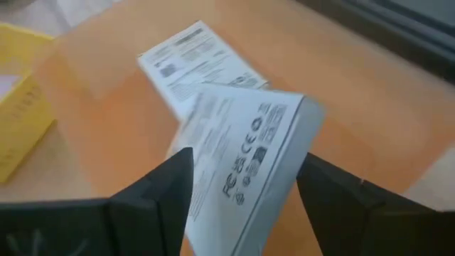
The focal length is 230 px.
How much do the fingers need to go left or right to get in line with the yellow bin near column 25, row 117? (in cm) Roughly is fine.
Just about 19 centimetres left.

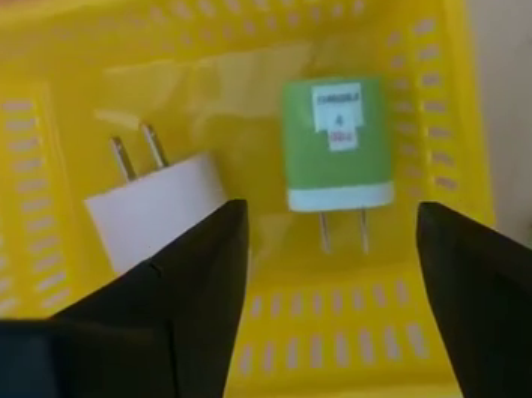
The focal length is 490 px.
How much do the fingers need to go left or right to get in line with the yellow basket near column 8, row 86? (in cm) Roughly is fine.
Just about 10 centimetres left.

